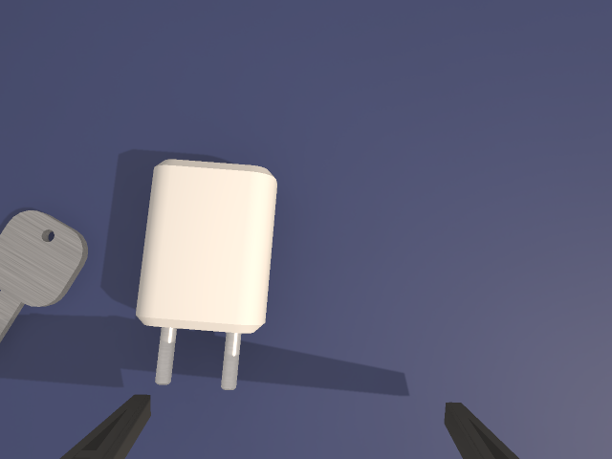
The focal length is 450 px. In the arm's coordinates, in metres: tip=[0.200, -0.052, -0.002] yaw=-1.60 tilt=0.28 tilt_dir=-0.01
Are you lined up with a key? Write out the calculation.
Key: pixel (36, 263)
Going straight down, the gripper lands at: (298, 397)
Gap right in the image ≈ -0.083 m
Gap up in the image ≈ 0.039 m
Image right, in the arm's axes = (cos(yaw), sin(yaw)) = (cos(-1.60), sin(-1.60)) = (-0.029, -1.000)
Image up, in the arm's axes = (-sin(yaw), cos(yaw)) = (1.000, -0.029)
Move = gap right * image right + gap up * image up = -0.083 * (-0.029, -1.000) + 0.039 * (1.000, -0.029) = (0.041, 0.082) m
Target = tip + move = (0.200, -0.052) + (0.041, 0.082) = (0.241, 0.030) m
Length of the move = sqrt(0.041^2 + 0.082^2) = 0.092 m
Lined up (within 0.02 m)? 0.092 >= 0.02, so no
